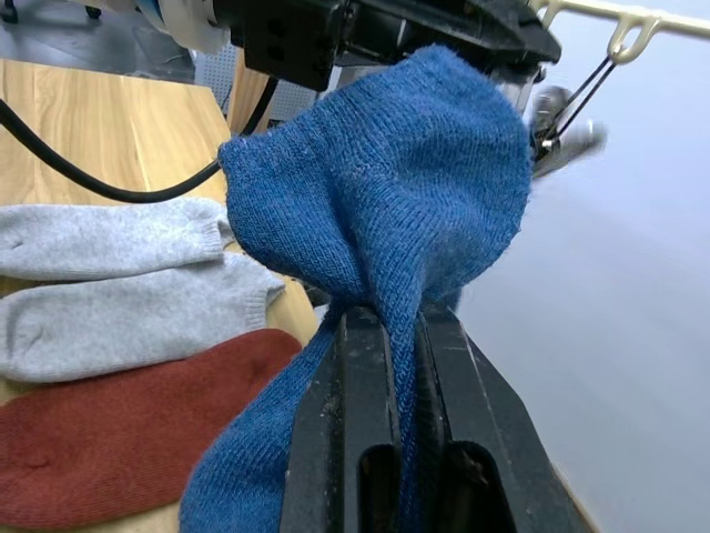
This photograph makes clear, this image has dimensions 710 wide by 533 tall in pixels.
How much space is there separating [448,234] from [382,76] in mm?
42

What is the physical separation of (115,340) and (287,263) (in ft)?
0.670

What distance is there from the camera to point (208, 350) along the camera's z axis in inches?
10.99

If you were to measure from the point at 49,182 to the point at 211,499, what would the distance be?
1.067ft

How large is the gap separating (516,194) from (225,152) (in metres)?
0.074

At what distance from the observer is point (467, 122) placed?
0.101 m

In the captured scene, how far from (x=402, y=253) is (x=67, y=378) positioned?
0.739 feet

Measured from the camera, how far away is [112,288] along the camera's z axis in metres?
0.278

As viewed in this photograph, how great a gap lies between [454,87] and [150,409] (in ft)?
0.760

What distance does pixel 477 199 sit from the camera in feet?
0.349

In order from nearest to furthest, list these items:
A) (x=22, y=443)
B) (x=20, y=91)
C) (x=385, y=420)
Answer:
(x=385, y=420)
(x=22, y=443)
(x=20, y=91)

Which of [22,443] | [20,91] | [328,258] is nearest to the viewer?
[328,258]

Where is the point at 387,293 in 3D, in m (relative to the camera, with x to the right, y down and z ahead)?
(0.006, 0.006, 0.086)

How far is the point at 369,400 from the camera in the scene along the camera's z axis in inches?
2.56

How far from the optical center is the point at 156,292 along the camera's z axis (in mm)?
292

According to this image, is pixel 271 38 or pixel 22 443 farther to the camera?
pixel 22 443

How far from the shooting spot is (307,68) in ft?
0.442

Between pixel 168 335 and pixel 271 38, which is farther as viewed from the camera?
pixel 168 335

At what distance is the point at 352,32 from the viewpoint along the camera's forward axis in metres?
0.129

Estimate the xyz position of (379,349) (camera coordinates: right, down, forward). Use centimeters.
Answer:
(0.4, 1.4, 7.5)

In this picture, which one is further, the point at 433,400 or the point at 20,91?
the point at 20,91

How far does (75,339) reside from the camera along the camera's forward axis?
24.5cm

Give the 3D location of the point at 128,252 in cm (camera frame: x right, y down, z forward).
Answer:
(-16.0, -0.9, 30.1)
